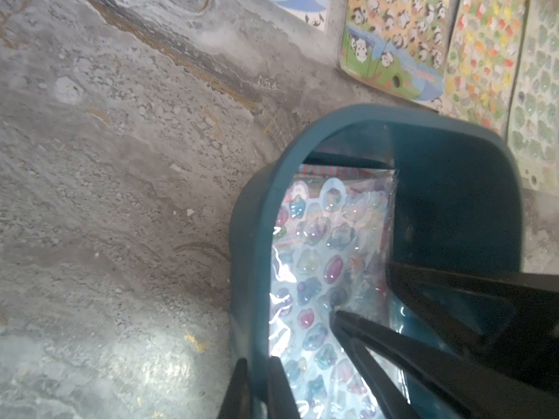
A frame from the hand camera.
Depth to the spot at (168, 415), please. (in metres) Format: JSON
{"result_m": 0.126}
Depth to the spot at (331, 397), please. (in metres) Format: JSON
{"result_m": 0.142}
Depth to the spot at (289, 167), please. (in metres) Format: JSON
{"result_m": 0.083}
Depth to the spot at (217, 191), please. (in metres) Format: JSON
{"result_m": 0.136}
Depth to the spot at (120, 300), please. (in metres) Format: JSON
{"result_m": 0.115}
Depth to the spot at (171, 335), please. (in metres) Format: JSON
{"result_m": 0.126}
